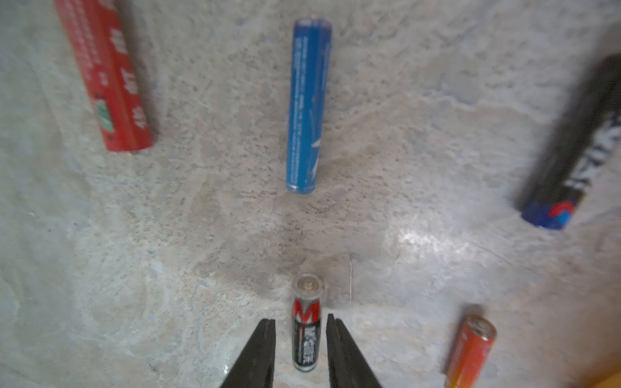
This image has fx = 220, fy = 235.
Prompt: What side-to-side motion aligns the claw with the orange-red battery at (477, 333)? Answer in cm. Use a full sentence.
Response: The side offset from the fingertips to the orange-red battery at (477, 333) works out to 6.9 centimetres to the right.

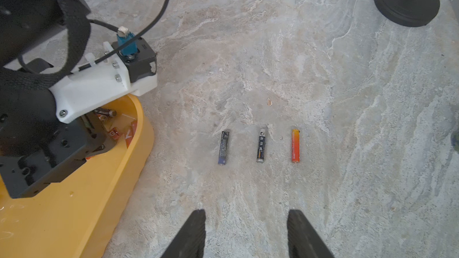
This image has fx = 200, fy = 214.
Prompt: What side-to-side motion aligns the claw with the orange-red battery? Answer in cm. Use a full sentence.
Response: The side offset from the fingertips to the orange-red battery works out to 6.5 centimetres to the right.

